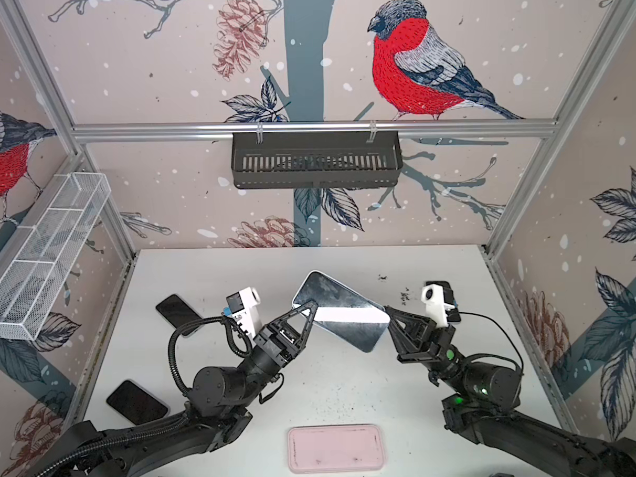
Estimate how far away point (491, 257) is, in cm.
128.8
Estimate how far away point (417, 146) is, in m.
1.033
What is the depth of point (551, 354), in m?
1.004
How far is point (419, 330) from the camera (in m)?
0.632
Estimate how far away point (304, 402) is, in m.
0.913
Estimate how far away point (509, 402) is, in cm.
57.2
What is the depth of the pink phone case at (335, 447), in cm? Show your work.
Real size ≈ 20.5 cm
Edge pixels: (287, 449), (383, 445)
Size in the image = √((383 − 287)² + (449 − 445)²) = 96 px
Focal length ≈ 380 px
Depth = focal length × real size / size in the image = 380 × 20.5 / 96 = 81.1 cm
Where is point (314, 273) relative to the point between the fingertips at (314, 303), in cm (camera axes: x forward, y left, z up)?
-0.1, 0.0, 4.8
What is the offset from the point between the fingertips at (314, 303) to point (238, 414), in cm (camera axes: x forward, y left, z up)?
0.0, 12.2, -17.8
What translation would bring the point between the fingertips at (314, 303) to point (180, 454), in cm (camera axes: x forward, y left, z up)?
-6.2, 19.7, -21.4
